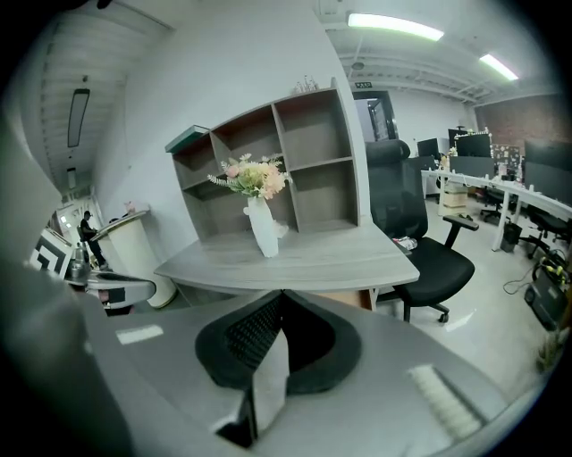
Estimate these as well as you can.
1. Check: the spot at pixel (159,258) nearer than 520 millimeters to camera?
No.
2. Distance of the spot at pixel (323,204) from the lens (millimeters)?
687 millimeters, roughly.
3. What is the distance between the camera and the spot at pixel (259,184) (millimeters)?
Depth: 373 millimeters.
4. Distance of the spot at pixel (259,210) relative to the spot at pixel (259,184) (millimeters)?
Looks like 82 millimeters.
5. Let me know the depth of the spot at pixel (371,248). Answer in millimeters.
Roughly 394 millimeters.
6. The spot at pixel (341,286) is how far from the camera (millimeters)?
Close to 292 millimeters.
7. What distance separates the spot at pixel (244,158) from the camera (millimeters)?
It's roughly 359 millimeters from the lens.
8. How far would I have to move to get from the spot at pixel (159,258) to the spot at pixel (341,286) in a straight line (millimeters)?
Roughly 1884 millimeters in a straight line.
